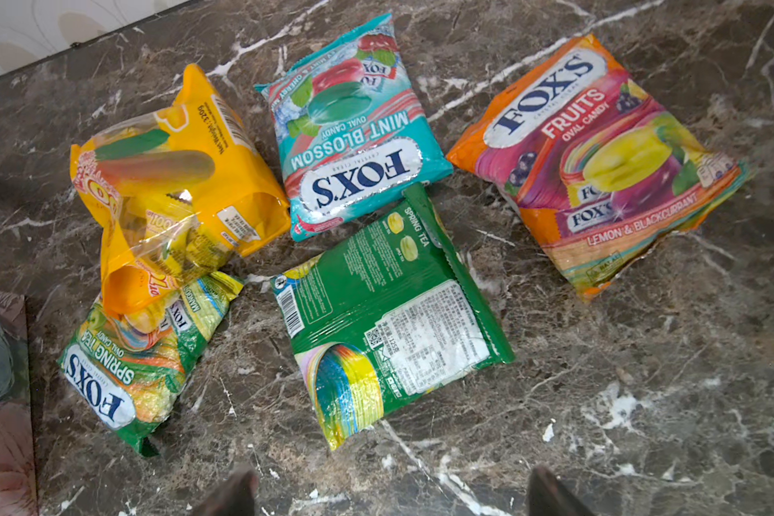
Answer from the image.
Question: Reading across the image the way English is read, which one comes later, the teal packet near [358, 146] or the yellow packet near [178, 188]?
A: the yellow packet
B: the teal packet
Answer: B

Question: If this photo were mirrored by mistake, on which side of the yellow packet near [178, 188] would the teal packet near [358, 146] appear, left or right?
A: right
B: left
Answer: B

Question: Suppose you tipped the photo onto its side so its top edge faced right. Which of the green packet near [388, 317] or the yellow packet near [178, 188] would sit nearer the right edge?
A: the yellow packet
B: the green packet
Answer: A

